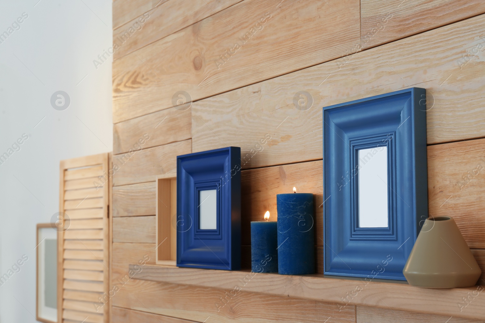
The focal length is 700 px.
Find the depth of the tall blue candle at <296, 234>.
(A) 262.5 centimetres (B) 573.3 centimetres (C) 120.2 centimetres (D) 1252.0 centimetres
C
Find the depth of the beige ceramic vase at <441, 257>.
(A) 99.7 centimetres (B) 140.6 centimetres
A
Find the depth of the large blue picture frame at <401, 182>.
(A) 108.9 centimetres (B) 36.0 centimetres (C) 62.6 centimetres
A
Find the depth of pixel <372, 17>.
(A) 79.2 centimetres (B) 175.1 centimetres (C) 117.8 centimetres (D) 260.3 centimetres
C
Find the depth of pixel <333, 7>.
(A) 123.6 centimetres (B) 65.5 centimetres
A
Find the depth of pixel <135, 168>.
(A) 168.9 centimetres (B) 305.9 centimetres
A
